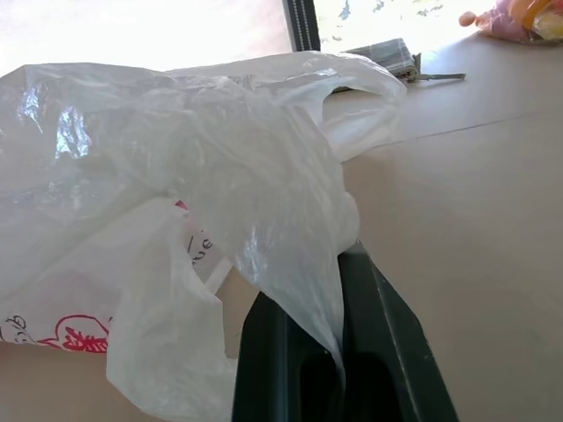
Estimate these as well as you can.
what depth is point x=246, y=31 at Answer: 31.5 in
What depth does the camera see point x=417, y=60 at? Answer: 18.5 in
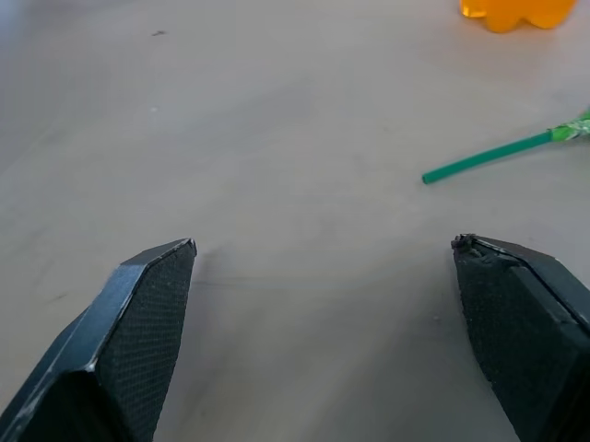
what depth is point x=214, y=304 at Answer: 4.1 in
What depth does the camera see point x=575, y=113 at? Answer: 5.6 in
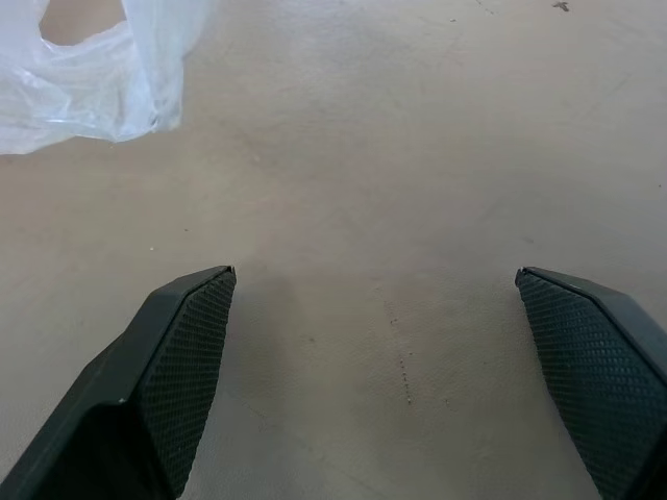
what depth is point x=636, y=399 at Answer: 2.5 in
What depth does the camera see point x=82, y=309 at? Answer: 4.1 in
